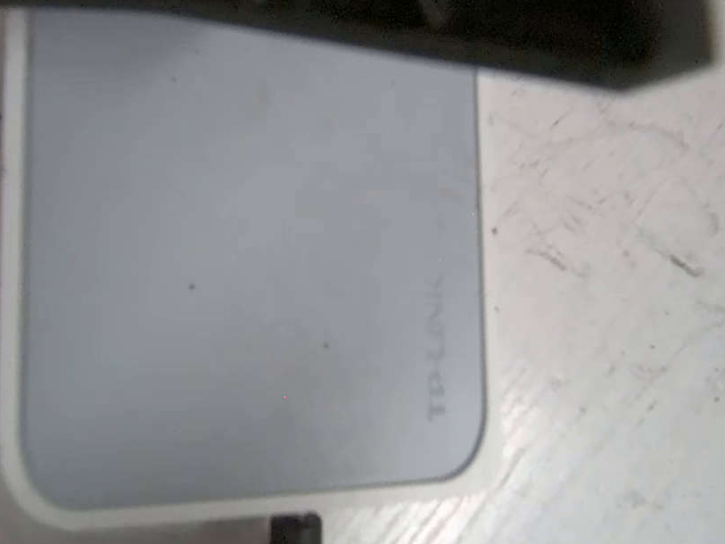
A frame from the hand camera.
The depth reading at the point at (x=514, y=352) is 118 mm.
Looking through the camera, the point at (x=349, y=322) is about 87 mm away.
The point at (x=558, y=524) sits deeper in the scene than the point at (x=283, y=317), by 36 mm.
